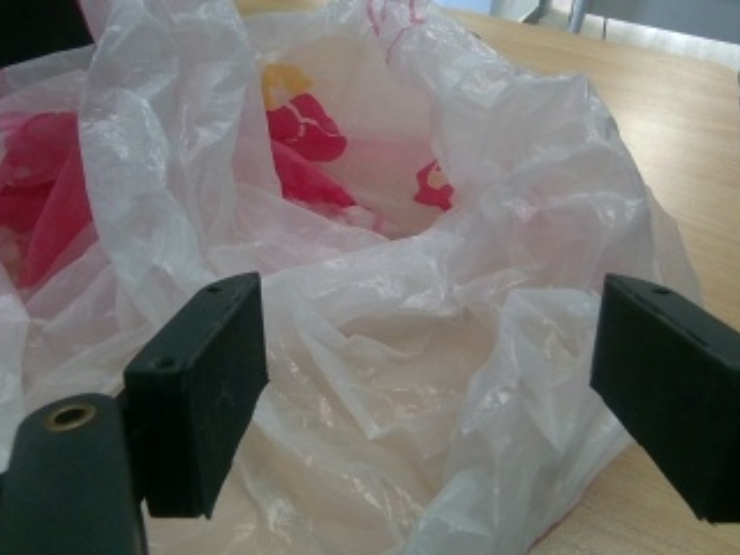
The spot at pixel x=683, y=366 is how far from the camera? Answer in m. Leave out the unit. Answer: 0.075
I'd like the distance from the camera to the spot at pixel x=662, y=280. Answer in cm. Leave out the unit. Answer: 16.5
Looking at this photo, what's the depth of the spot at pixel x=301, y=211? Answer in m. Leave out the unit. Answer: 0.221
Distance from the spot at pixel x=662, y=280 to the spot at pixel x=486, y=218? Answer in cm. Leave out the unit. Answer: 6.3
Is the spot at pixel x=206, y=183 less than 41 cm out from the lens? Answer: Yep
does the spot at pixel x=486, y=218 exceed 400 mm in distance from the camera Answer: Nope
